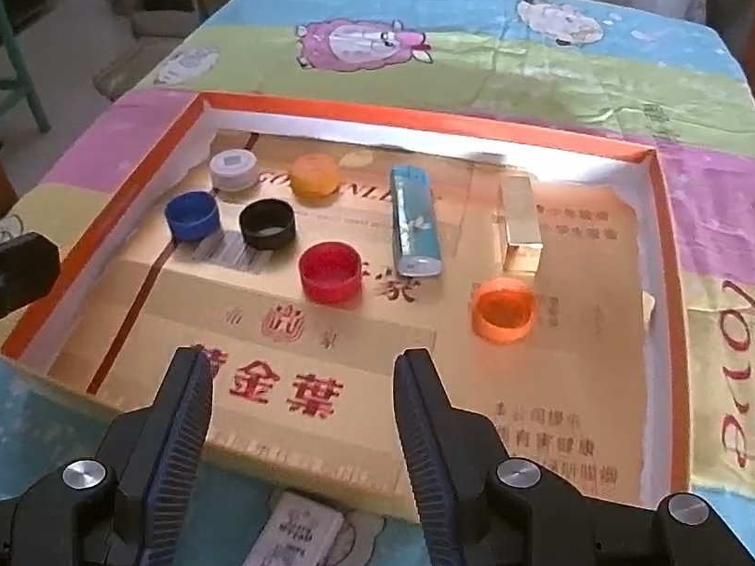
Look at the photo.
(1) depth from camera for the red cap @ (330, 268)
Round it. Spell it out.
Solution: Eleven inches.
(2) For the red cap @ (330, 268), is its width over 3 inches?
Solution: No.
